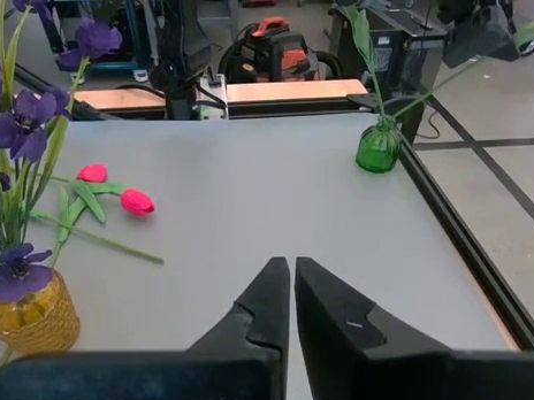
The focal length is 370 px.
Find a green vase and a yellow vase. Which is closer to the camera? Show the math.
Green vase: at (379, 147), depth ≈ 57.5 cm
Yellow vase: at (33, 323), depth ≈ 32.7 cm
Depths: 32.7 < 57.5
Closer: yellow vase
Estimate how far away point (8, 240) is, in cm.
23.6
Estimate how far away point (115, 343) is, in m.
0.388
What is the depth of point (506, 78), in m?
2.840
